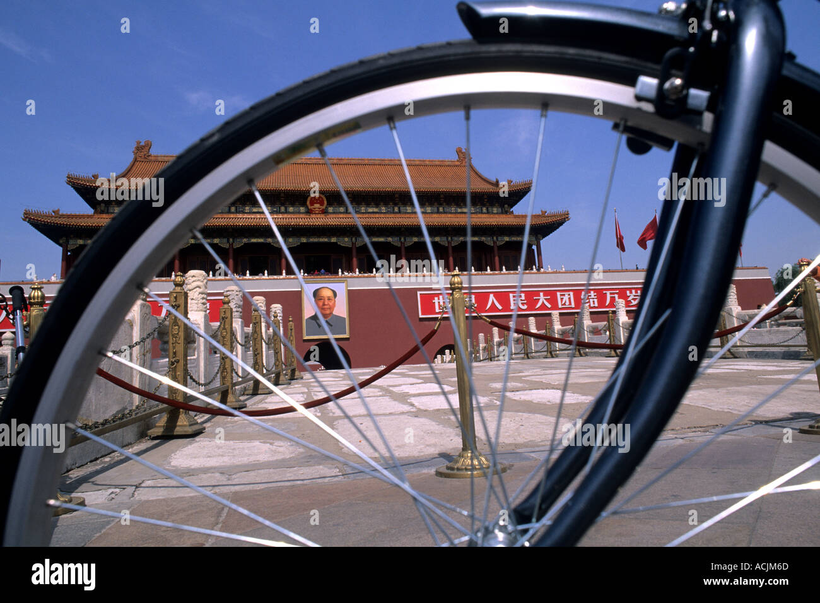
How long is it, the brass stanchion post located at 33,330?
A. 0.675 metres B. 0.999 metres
B
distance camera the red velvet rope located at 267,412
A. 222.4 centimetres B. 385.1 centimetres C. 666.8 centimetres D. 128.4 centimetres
A
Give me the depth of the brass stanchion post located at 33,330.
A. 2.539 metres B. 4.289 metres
A
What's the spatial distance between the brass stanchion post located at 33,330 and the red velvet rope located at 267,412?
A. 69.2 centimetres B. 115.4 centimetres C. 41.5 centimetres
B
